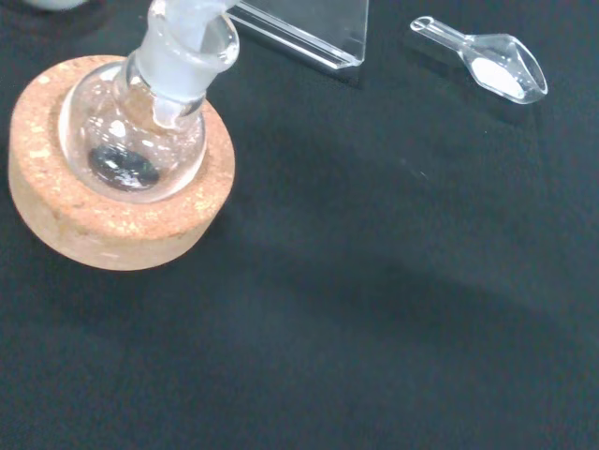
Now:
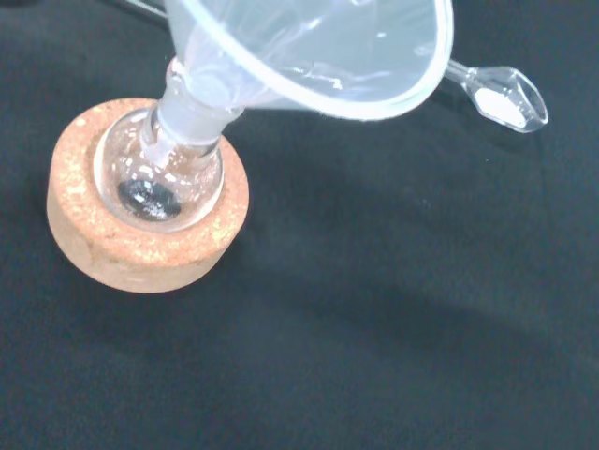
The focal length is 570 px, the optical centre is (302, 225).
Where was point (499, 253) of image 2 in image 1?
[500, 228]
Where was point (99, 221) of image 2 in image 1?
[66, 189]
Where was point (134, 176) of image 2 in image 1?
[105, 138]
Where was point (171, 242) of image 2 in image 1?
[149, 212]
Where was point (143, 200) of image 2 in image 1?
[116, 167]
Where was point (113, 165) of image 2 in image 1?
[82, 129]
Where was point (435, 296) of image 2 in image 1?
[435, 273]
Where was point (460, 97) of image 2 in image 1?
[456, 66]
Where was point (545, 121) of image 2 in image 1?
[545, 92]
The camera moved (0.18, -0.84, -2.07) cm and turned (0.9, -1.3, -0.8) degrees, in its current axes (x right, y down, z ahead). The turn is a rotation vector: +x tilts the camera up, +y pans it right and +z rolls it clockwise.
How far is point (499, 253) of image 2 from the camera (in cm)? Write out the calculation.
Same point in image 1: (500, 228)
Lens distortion: small
Corrected for the turn = (500, 228) rotated by (-0.9, 1.3, 0.8) degrees = (515, 240)
Disparity in x = 515 - 499 = 16 px
Pixels from centre = 515 - 302 = 213 px
Depth = (focal length × move right - pixels from centre × move ahead) / disparity = (570 × 0.18 - 213 × (-2.07)) / 16 = (102.6 - (-440.91)) / 16 = 543.51 / 16 = 34.0 cm
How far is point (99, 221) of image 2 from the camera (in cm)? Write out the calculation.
Same point in image 1: (66, 189)
Lens distortion: small
Corrected for the turn = (66, 189) rotated by (-0.9, 1.3, 0.8) degrees = (82, 195)
Disparity in y = 195 - 221 = -26 px
Pixels from centre = 195 - 225 = -30 px
Depth = (focal length × move down - pixels from centre × move ahead) / disparity = (570 × (-0.84) - (-30) × (-2.07)) / (-26) = (-478.8 - 62.1) / (-26) = -540.9 / (-26) = 20.8 cm
